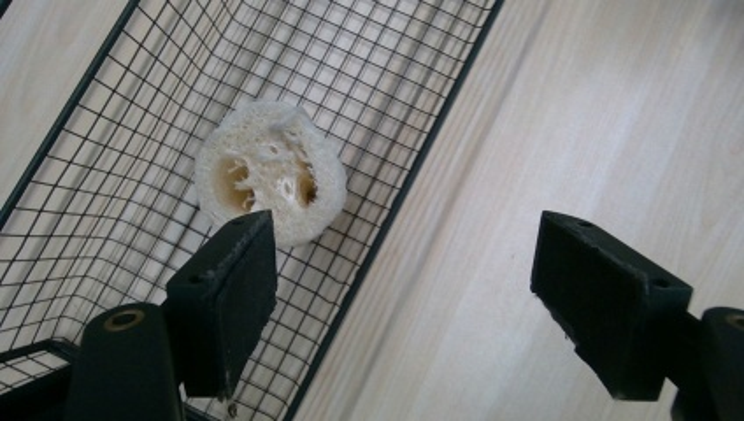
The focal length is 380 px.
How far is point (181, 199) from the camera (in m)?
0.235
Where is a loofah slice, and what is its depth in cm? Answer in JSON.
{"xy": [272, 172], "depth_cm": 15.7}
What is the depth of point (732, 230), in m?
0.234
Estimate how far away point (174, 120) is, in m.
0.239
